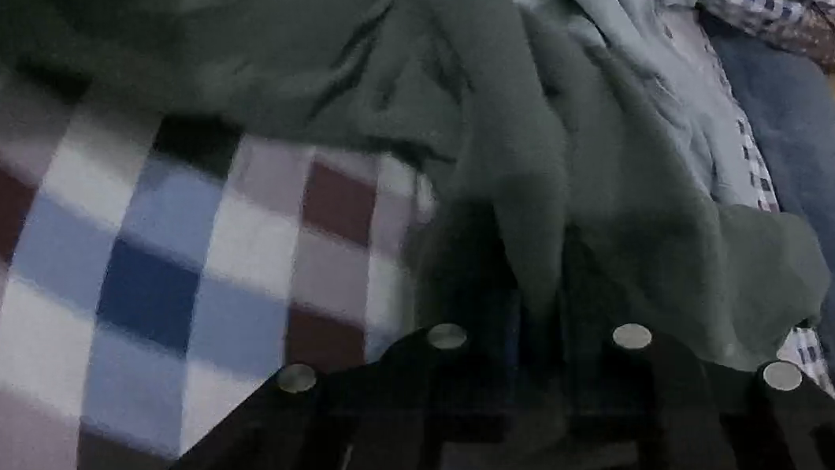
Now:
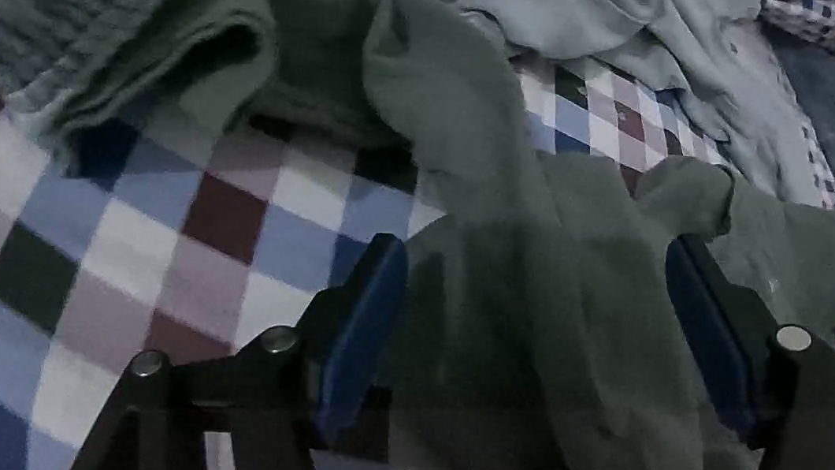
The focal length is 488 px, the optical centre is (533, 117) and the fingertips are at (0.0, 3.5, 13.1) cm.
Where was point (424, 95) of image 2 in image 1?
[247, 43]
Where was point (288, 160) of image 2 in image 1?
[73, 130]
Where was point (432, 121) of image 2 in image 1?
[255, 74]
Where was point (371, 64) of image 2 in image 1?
[189, 7]
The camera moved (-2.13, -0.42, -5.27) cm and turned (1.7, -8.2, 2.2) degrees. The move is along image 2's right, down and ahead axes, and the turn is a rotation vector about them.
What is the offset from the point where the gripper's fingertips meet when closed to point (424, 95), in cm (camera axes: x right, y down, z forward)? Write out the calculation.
In image 1: (247, 43)
Lens distortion: too large to triangulate
Depth ≈ 16.9 cm
Right of the camera = (x - centre x) * depth / focal length = (424 - 533) * 16.9 / 488 = -3.8 cm
Down from the camera = (y - centre y) * depth / focal length = (95 - 117) * 16.9 / 488 = -0.8 cm
Offset = (right, down, depth) - fingertips = (-3.8, -0.8, 16.9) - (0.0, 3.5, 13.1) = (-3.8, -4.3, 3.8) cm
If I closed now, would that point be between the fingertips? no
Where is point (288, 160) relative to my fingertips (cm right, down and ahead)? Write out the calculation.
In image 1: (73, 130)
Lens distortion: too large to triangulate
Depth ≈ 14.9 cm
Right of the camera ≈ -8.3 cm
Down from the camera ≈ 1.4 cm
Offset = (right, down, depth) - fingertips = (-8.3, 1.4, 14.9) - (0.0, 3.5, 13.1) = (-8.3, -2.1, 1.8) cm
If I closed now, would that point be between the fingertips? no
